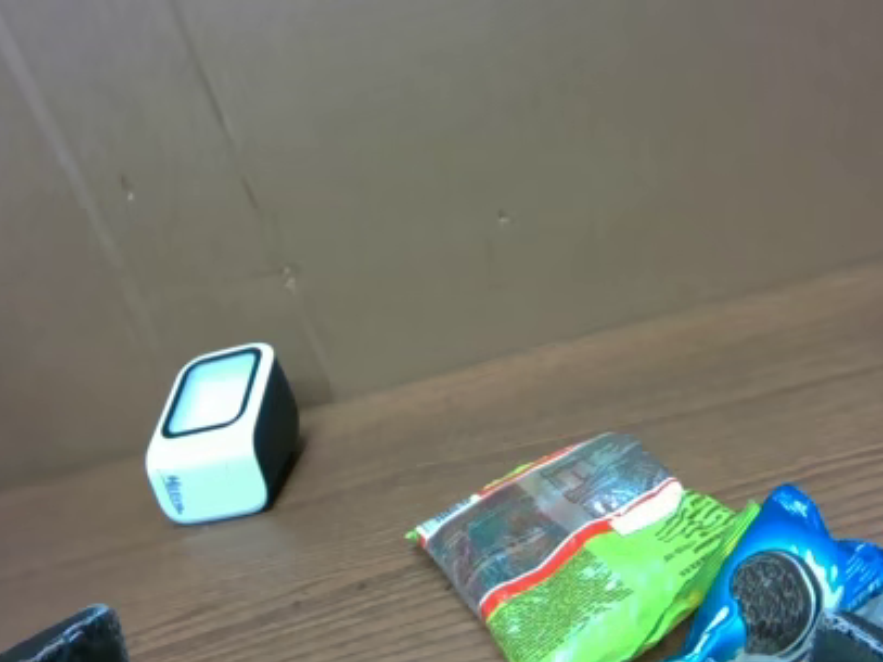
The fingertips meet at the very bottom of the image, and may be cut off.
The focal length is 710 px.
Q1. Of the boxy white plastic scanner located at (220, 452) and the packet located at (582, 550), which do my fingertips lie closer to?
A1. The packet.

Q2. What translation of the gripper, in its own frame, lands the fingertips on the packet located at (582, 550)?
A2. 0.056 m right / 0.141 m down / 0.204 m forward.

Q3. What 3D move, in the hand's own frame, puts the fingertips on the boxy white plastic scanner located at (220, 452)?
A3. 0.173 m left / 0.176 m down / 0.358 m forward.

